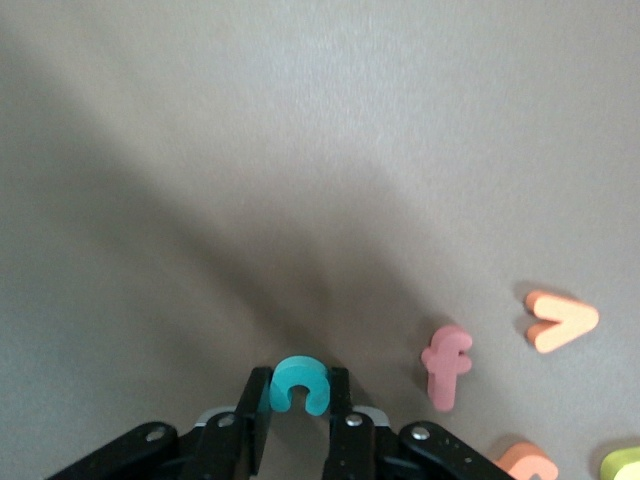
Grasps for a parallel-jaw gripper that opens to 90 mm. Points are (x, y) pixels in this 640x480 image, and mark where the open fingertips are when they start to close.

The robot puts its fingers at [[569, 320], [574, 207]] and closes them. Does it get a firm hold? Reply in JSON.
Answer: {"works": false, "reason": "finger_hits_object"}

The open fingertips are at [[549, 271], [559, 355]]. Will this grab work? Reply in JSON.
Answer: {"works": true}

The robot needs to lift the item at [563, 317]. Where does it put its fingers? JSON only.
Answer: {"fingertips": [[515, 366], [590, 272]]}

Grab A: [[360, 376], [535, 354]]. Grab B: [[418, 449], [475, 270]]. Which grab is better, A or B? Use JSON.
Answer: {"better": "B", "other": "blocked"}

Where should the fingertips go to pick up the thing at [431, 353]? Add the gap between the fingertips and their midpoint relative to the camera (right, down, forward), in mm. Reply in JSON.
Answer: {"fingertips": [[407, 346], [477, 378]], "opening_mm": 32, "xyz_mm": [47, 47, 153]}

